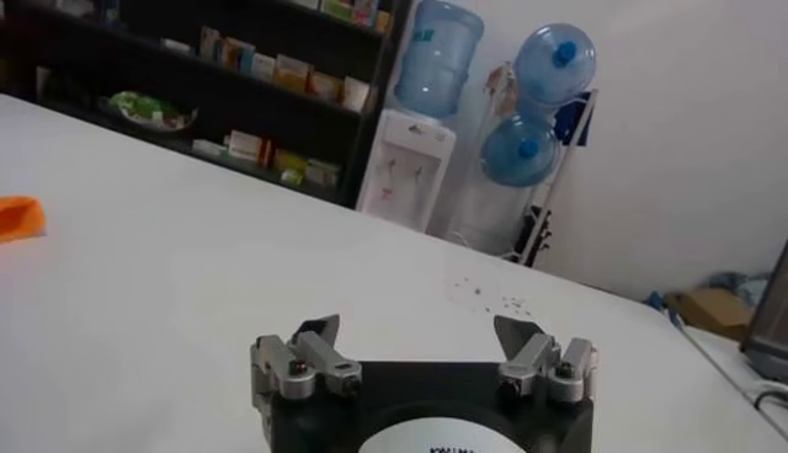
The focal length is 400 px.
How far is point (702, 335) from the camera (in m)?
0.619
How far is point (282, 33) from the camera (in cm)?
178.2
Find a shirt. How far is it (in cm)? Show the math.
Pixel: (21, 217)
Edge pixels: (22, 196), (22, 238)
Apparent size = 238 - 196 = 42 px
Real size ≈ 3.7 cm
Distance from the camera = focal length × real size / apparent size = 400 × 3.7 / 42 = 35.2 cm
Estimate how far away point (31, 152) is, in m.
0.519
